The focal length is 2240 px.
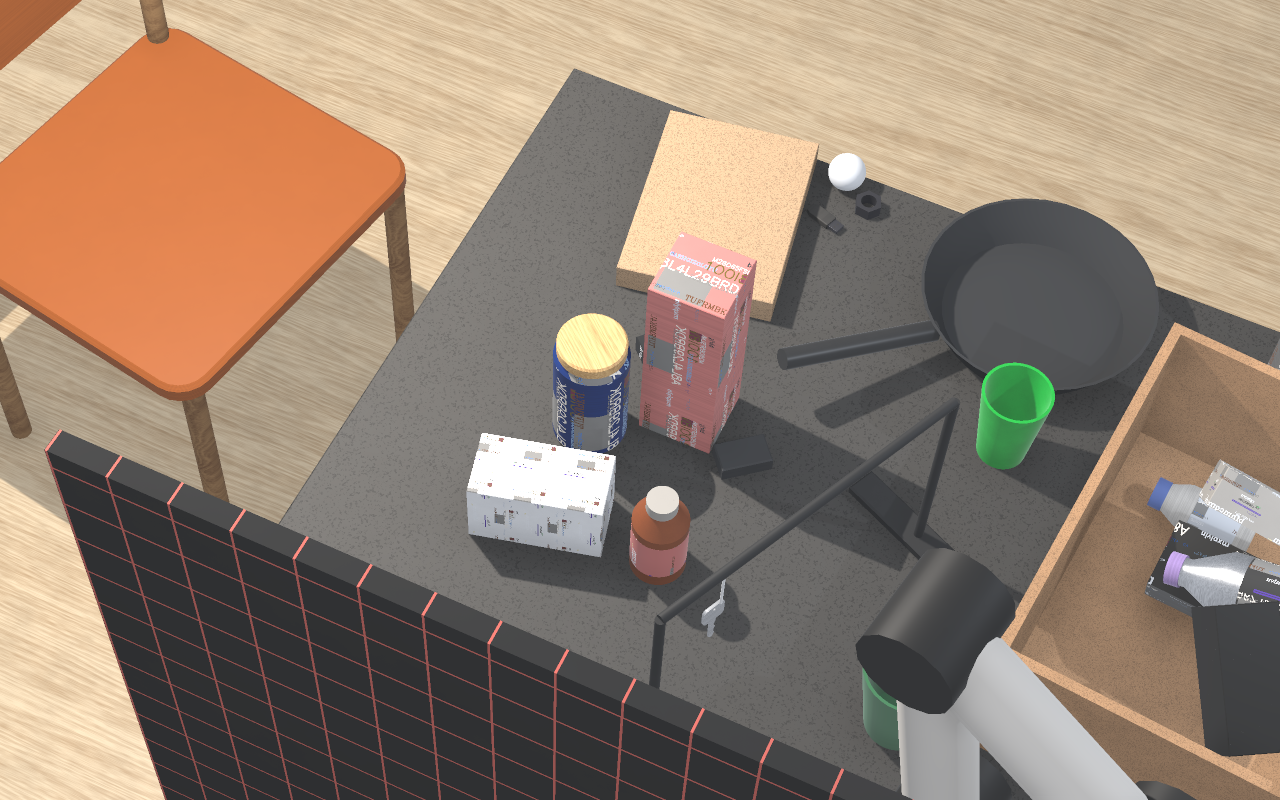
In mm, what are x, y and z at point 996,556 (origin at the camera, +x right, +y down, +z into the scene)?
(340, 149, 2130)

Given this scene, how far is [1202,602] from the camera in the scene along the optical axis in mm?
1967

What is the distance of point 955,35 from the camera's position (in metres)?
3.559

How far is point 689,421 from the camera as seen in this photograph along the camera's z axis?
2152 mm

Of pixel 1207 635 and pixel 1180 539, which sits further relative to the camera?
pixel 1180 539

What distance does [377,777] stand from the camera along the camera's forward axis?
1852 mm

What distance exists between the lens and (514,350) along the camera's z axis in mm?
2242

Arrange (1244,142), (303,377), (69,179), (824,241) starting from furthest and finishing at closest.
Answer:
(1244,142) > (303,377) > (69,179) > (824,241)

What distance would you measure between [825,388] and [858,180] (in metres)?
0.252

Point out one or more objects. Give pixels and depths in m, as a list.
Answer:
- pan (1023, 297): 2.297 m
- jar (591, 383): 2.070 m

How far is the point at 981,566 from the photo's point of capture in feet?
5.287

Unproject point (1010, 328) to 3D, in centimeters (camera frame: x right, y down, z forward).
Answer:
(37.7, -7.3, 227.5)

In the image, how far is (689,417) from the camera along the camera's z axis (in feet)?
7.041

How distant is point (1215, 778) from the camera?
1847 mm

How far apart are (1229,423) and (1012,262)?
0.307m

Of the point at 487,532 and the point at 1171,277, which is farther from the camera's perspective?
the point at 1171,277

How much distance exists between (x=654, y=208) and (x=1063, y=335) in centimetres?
43.7

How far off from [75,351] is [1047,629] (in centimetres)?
162.0
